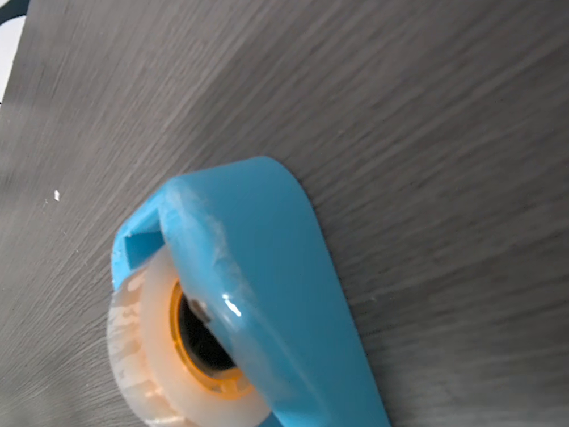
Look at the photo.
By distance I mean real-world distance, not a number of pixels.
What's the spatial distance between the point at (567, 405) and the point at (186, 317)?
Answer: approx 8.4 centimetres
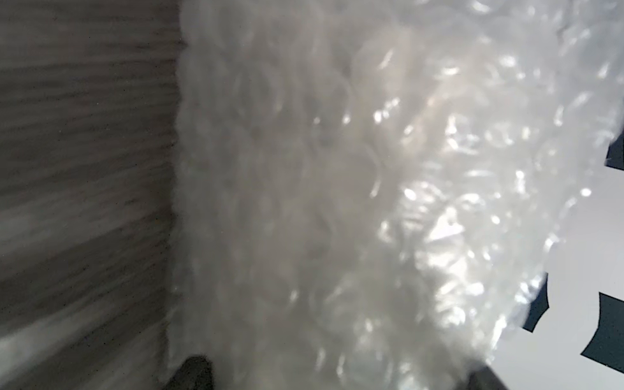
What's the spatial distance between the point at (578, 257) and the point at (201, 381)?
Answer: approx 65.6 centimetres
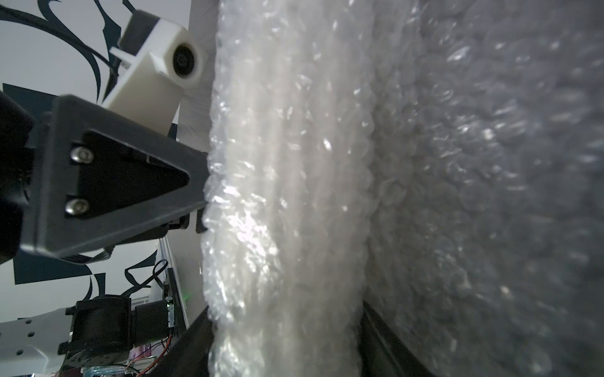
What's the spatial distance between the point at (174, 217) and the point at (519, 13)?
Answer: approx 14.0 centimetres
